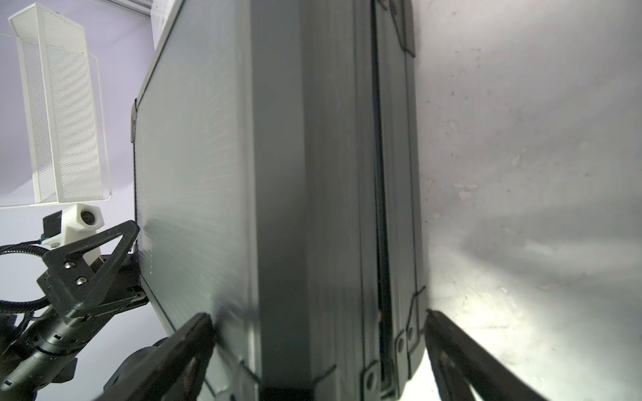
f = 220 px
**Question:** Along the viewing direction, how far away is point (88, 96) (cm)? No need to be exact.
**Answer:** 46 cm.

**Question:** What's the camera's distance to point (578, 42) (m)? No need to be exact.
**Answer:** 0.09 m.

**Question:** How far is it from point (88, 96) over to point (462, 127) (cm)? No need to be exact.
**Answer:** 67 cm.

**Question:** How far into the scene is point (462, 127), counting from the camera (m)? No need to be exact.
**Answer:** 0.12 m.

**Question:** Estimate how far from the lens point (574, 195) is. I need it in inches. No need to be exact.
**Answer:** 4 in.

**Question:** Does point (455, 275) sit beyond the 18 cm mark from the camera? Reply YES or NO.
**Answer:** NO.

